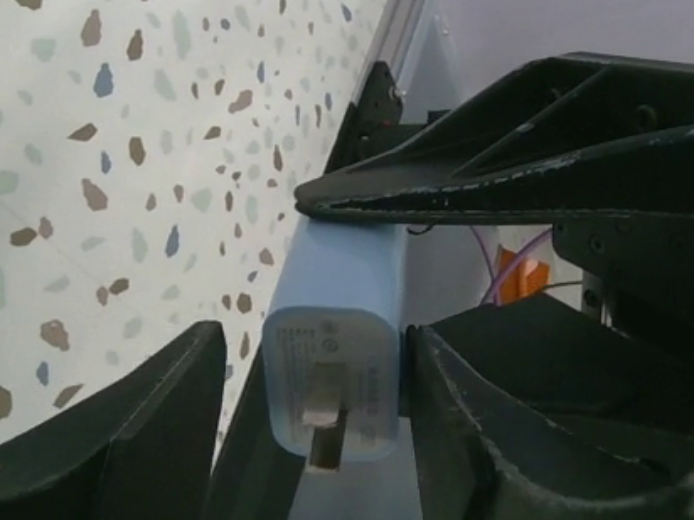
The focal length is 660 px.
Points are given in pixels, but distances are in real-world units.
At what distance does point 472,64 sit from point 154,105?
23.28 inches

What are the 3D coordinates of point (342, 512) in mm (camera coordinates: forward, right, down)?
(625, -4, 235)

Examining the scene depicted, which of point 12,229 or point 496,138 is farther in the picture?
point 12,229

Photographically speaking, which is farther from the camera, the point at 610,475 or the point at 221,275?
the point at 221,275

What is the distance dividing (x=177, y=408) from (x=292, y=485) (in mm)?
454

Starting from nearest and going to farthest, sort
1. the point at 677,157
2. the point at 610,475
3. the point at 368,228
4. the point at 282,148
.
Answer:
1. the point at 610,475
2. the point at 677,157
3. the point at 368,228
4. the point at 282,148

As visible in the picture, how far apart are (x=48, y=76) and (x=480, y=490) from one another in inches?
11.94

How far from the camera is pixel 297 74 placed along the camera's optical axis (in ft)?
1.67

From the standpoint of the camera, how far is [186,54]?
392 millimetres

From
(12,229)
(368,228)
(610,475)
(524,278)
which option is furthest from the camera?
(524,278)

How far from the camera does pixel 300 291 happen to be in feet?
0.42

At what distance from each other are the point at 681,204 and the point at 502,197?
0.03 metres

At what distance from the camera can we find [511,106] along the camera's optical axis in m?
0.17

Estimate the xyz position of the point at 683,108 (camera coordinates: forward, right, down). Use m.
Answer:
(0.138, 0.072, -0.032)

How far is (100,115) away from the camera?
1.105 ft

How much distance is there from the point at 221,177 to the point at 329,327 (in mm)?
324

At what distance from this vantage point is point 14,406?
305mm

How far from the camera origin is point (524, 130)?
150 millimetres

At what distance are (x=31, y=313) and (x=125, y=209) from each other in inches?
3.05

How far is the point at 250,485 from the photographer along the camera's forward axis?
480 mm

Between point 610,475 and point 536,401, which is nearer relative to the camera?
point 610,475

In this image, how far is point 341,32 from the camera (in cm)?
57.1

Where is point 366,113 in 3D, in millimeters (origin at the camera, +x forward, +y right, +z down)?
(606, 18, -137)
